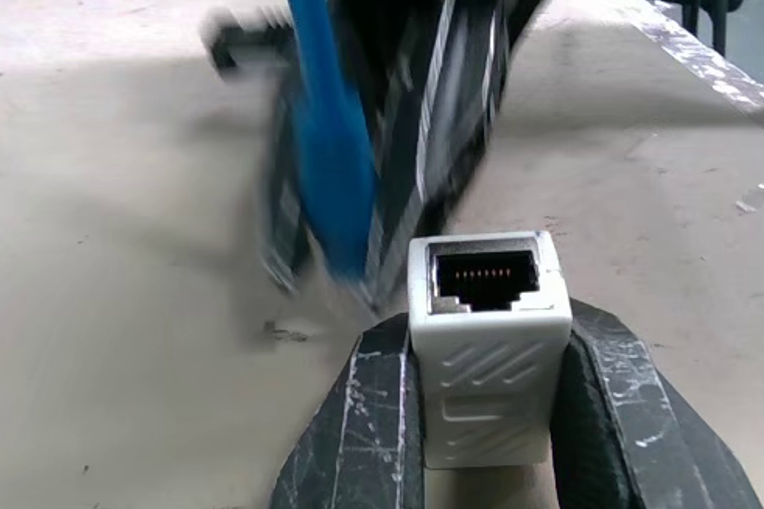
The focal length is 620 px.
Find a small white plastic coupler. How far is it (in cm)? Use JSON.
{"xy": [487, 355], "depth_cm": 7.8}
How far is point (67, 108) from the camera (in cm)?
16.0
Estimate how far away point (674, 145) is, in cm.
17.0
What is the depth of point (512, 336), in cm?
7.7
